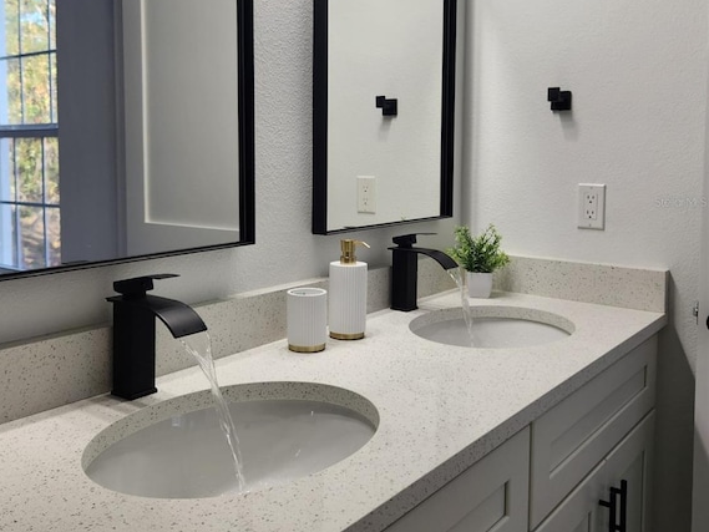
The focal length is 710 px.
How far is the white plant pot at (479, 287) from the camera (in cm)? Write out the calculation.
Edge pixels: (466, 284), (492, 284)
Physical size ≈ 7.1 cm
Size in the image = 492 - 466 = 26 px
Depth = focal length * physical size / size in the image = 710 * 7.1 / 26 = 193.9 cm
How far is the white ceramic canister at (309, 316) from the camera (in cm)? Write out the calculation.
Edge pixels: (307, 286), (307, 353)
Physical size ≈ 12.6 cm
Size in the image = 353 - 286 = 67 px
Depth = focal length * physical size / size in the image = 710 * 12.6 / 67 = 133.5 cm
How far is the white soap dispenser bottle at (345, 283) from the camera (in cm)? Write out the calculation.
Edge pixels: (349, 238), (347, 340)
Physical size ≈ 20.7 cm
Size in the image = sqrt((349 - 347)^2 + (340 - 238)^2) = 102 px
Depth = focal length * physical size / size in the image = 710 * 20.7 / 102 = 144.1 cm
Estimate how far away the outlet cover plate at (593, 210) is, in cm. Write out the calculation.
Edge pixels: (592, 183), (591, 229)
Physical size ≈ 12.0 cm
Size in the image = sqrt((592 - 591)^2 + (229 - 183)^2) = 46 px
Depth = focal length * physical size / size in the image = 710 * 12.0 / 46 = 185.2 cm
